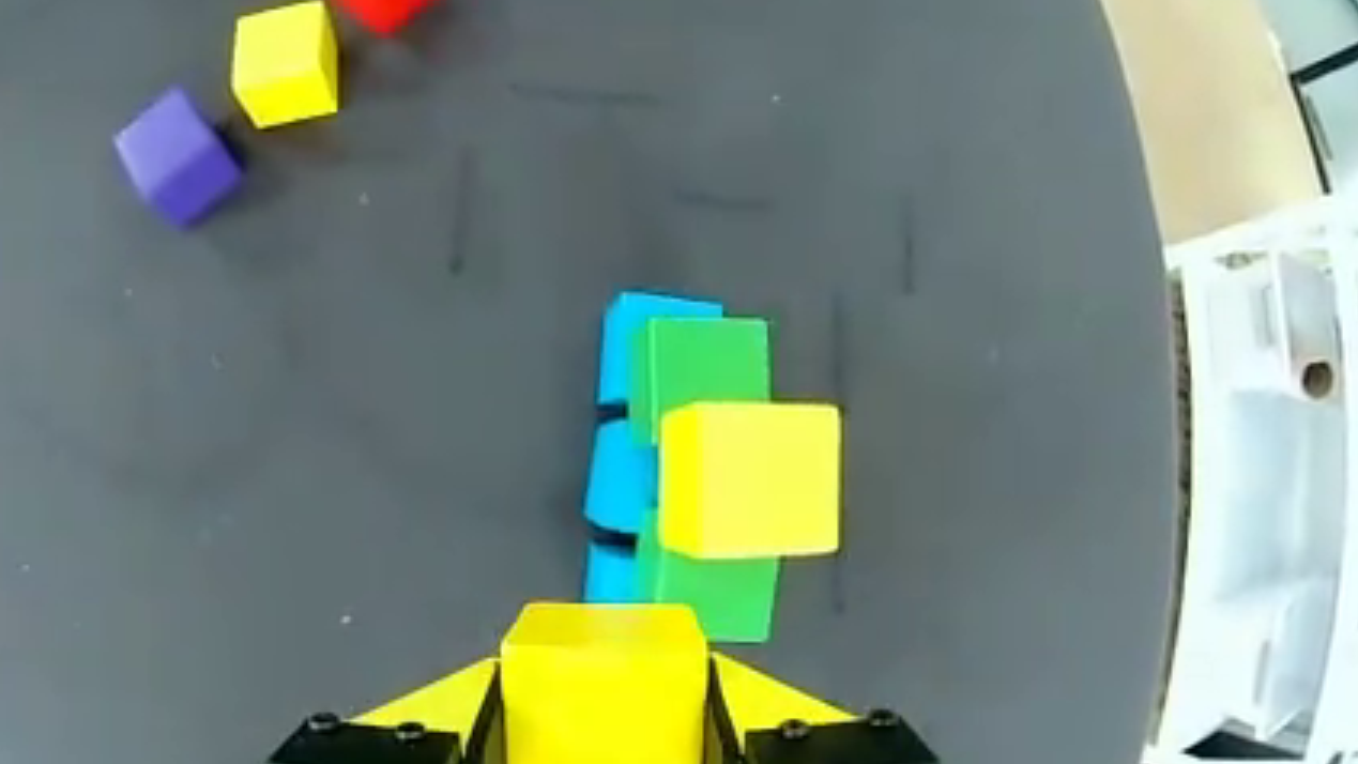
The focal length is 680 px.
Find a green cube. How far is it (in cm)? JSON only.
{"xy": [688, 361], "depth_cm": 15.7}
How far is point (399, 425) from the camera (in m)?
0.199
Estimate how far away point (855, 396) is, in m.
0.227
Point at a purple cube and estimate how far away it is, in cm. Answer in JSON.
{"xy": [181, 168], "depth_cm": 16.3}
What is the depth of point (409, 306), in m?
0.202
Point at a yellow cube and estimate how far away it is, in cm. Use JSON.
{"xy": [752, 467], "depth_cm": 12.6}
